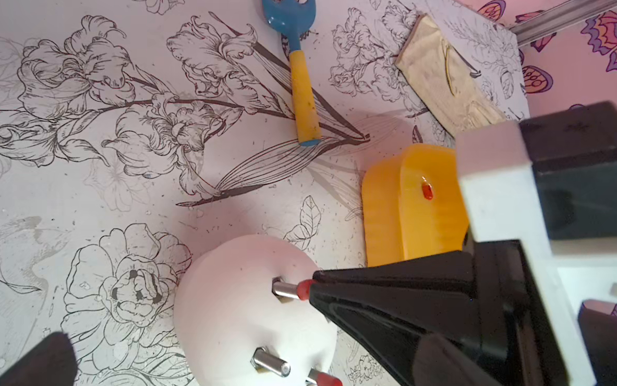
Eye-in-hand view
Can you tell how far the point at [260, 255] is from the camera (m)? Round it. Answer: About 0.25 metres.
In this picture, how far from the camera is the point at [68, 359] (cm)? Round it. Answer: About 9 centimetres.
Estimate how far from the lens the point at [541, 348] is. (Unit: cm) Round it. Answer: About 16 centimetres.
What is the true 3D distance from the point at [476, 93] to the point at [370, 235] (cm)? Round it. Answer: About 36 centimetres.
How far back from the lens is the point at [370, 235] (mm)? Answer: About 436 millimetres.
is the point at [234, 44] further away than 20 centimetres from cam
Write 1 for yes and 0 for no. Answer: 1
